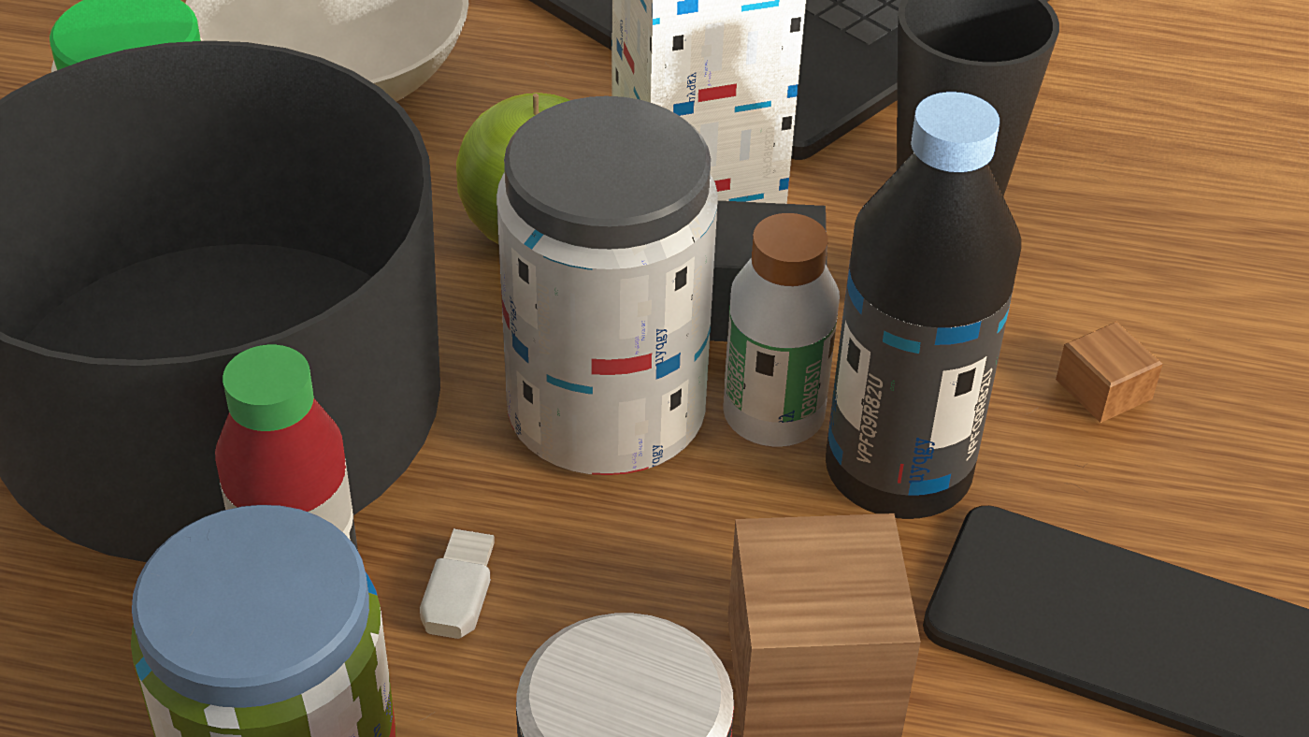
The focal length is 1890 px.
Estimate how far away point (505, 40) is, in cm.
101.8
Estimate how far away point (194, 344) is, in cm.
84.1
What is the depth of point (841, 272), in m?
0.891
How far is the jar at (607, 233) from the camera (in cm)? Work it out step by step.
Physical size ≈ 15.6 cm
Edges: (607, 96), (607, 474)
Size in pixels = 474 − 96 = 378 px
Depth = focal length × physical size / size in pixels = 1890 × 15.6 / 378 = 78.0 cm
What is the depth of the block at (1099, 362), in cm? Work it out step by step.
Physical size ≈ 4.1 cm
Edges: (1075, 339), (1142, 403)
Size in pixels = √((1142 − 1075)² + (403 − 339)²) = 93 px
Depth = focal length × physical size / size in pixels = 1890 × 4.1 / 93 = 83.3 cm
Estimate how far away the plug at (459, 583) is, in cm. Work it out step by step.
Physical size ≈ 2.3 cm
Edges: (431, 574), (485, 592)
Size in pixels = √((485 − 431)² + (592 − 574)²) = 57 px
Depth = focal length × physical size / size in pixels = 1890 × 2.3 / 57 = 76.3 cm
